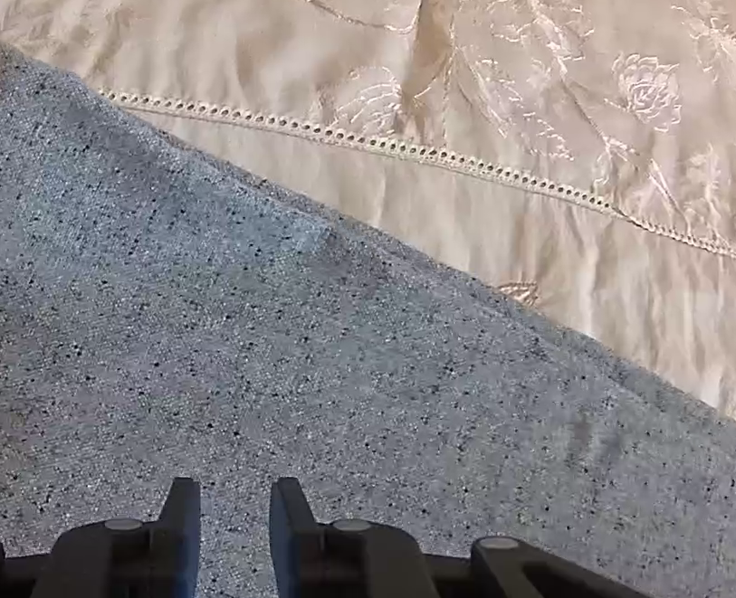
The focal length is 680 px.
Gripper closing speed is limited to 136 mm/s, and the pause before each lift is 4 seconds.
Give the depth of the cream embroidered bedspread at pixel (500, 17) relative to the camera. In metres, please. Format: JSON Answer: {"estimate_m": 0.338}
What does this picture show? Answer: A speckled grey-blue cloth lies over a cream embroidered fabric, with the black jaws of a gripper at the bottom edge.
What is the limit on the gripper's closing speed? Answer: The gripper's closing speed is limited to 136 mm/s.
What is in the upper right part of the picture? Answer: It is a cream fabric with embroidered flowers and a decorative trim.
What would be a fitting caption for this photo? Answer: A gripper poised above speckled fabric and embroidered cream cloth.
